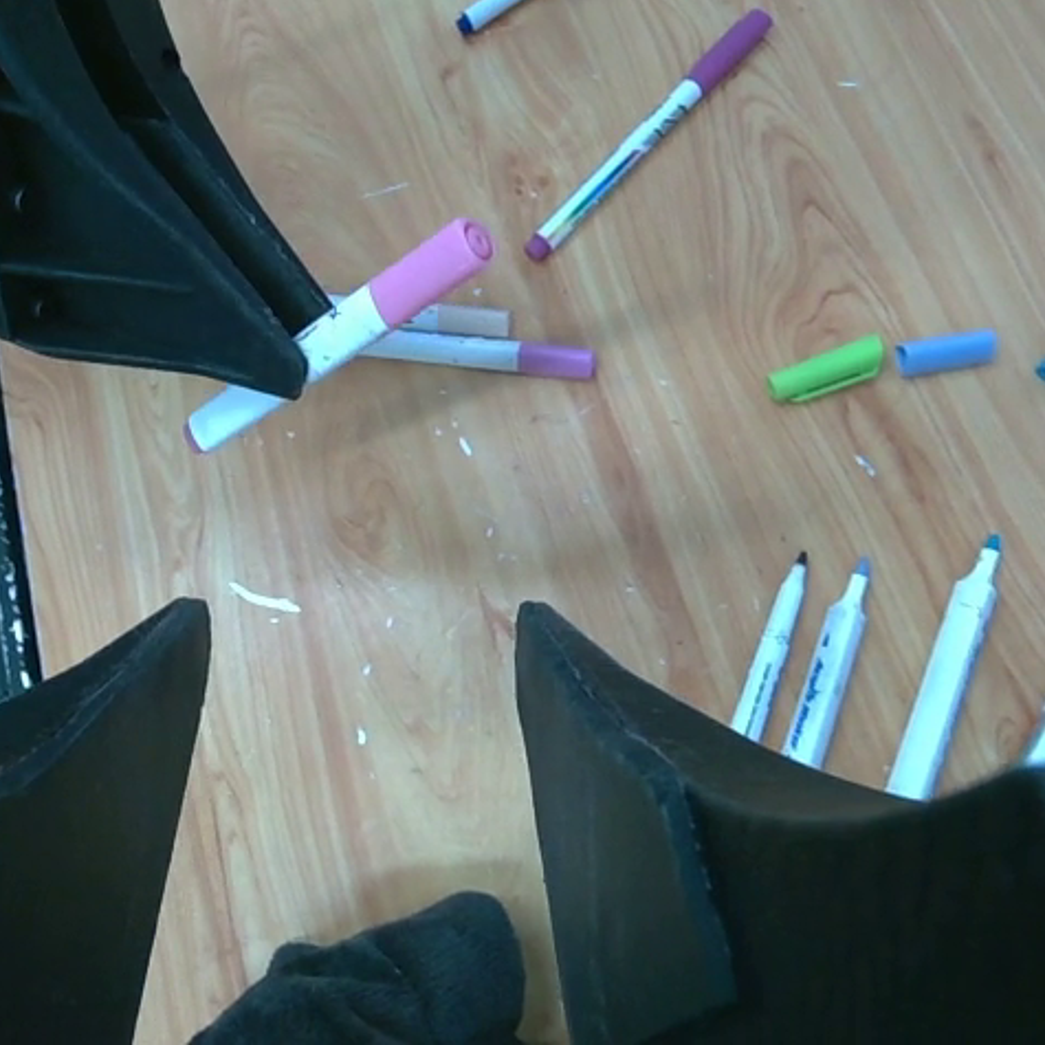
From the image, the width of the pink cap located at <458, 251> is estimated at 11 mm.
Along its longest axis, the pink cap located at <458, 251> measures 30 mm.
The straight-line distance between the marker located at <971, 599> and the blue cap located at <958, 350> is 91 mm.
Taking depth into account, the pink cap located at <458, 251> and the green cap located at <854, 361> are 210 mm apart.
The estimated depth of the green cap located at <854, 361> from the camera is 318 mm.
